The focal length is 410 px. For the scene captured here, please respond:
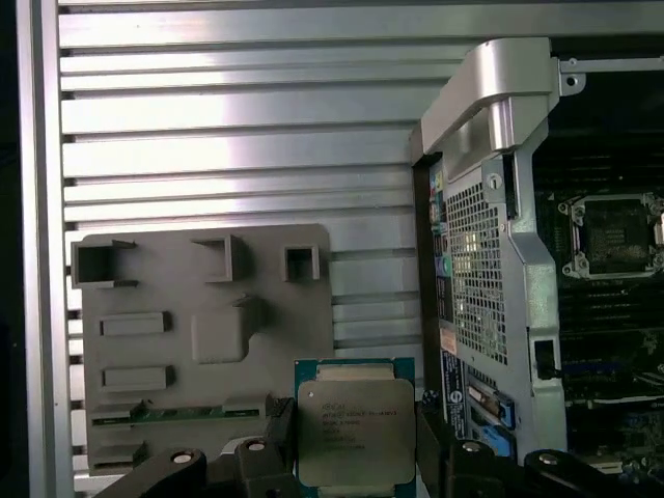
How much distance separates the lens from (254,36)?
1.234 ft

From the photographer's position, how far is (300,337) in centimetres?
36.5

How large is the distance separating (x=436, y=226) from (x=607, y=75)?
0.16 m

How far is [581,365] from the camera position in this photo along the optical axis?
0.36m

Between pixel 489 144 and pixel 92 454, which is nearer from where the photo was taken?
pixel 489 144

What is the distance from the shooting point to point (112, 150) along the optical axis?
1.212 ft

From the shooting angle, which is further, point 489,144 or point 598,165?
point 598,165

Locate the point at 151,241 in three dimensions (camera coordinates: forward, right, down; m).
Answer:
(0.362, -0.158, -0.012)

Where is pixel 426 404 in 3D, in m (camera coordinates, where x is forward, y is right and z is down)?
(0.146, 0.034, 0.053)

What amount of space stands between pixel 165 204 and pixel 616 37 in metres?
0.46

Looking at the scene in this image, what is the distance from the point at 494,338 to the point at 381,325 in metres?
0.14

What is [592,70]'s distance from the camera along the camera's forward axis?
216 millimetres

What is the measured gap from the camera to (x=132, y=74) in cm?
37.3

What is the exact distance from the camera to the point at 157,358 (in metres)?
0.36

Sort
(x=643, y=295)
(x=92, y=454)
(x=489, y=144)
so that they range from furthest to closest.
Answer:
(x=643, y=295) > (x=92, y=454) > (x=489, y=144)

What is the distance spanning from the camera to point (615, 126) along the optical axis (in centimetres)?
34.8

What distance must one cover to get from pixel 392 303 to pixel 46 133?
0.35 meters
